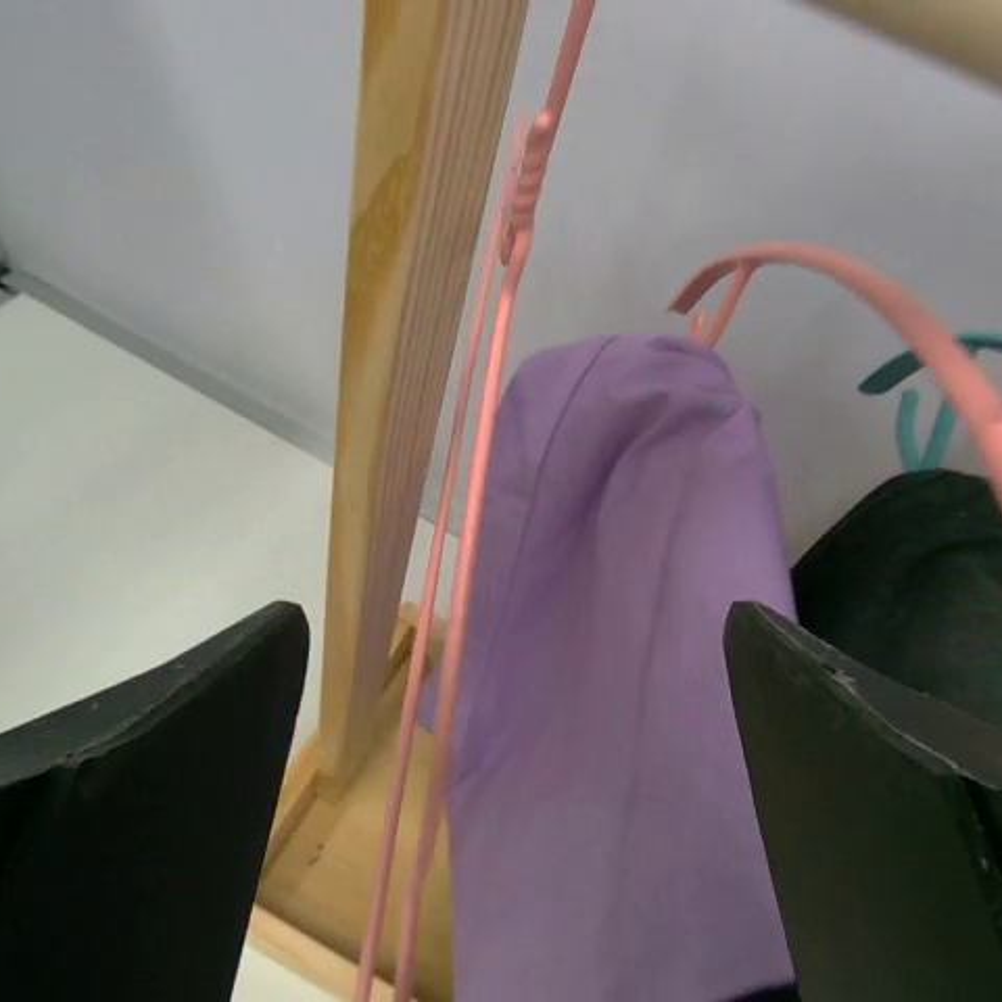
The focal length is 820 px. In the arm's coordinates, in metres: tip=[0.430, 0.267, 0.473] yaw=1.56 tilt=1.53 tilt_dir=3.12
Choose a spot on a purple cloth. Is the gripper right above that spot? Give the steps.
Purple cloth: at (610, 877)
Where the gripper would land: (347, 970)
Offset right in the picture ≈ 0.070 m
Offset up in the picture ≈ -0.006 m (measured parallel to the ground, though from here the point appears above the landing spot)
Picture right, in the arm's axes = (cos(yaw), sin(yaw)) = (cos(1.56), sin(1.56)) = (0.011, 1.000)
Picture up, in the arm's axes = (-sin(yaw), cos(yaw)) = (-1.000, 0.011)
Move = offset right × picture right + offset up × picture up = 0.070 × (0.011, 1.000) + (-0.006) × (-1.000, 0.011) = (0.007, 0.070) m
Target = tip + move = (0.430, 0.267) + (0.007, 0.070) = (0.437, 0.337) m
Length of the move = √(0.007² + 0.070²) = 0.070 m
Lined up (within 0.02 m)? 0.070 ≥ 0.02, so no
